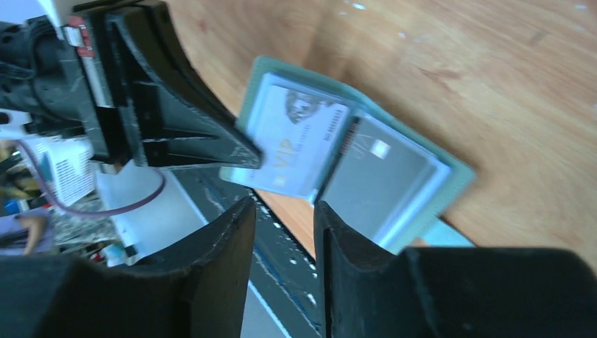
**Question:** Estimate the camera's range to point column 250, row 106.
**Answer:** 19.8 centimetres

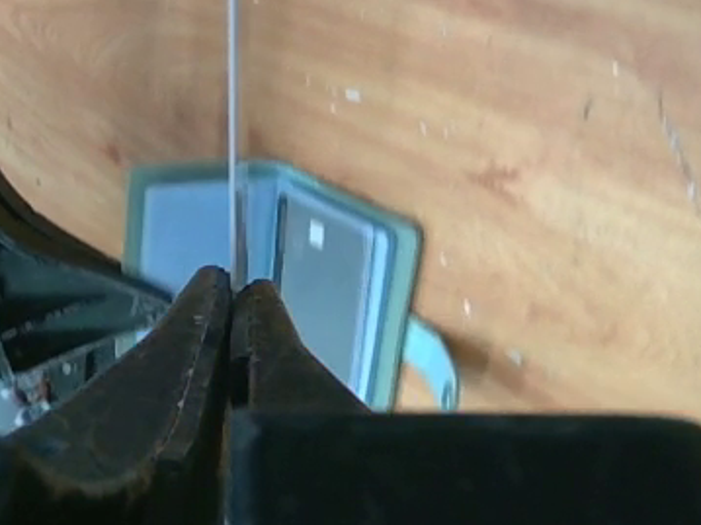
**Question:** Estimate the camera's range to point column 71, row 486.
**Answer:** 4.3 centimetres

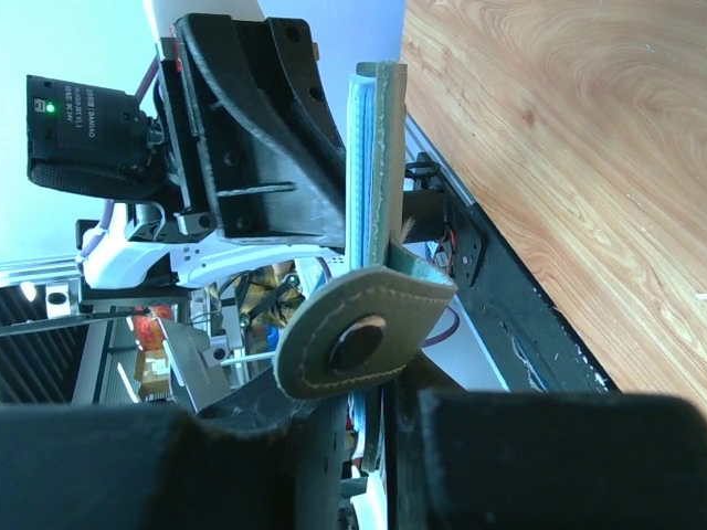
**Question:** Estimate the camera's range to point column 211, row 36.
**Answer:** 20.7 centimetres

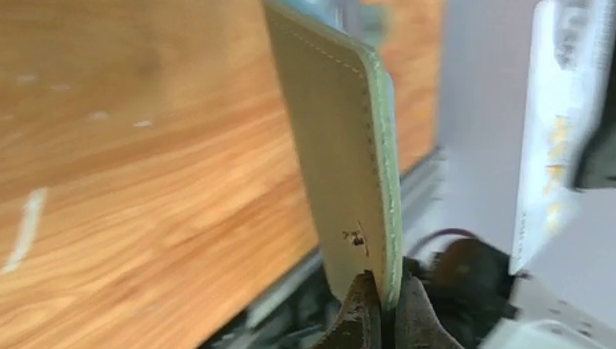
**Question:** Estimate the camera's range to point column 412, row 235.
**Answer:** 71.8 centimetres

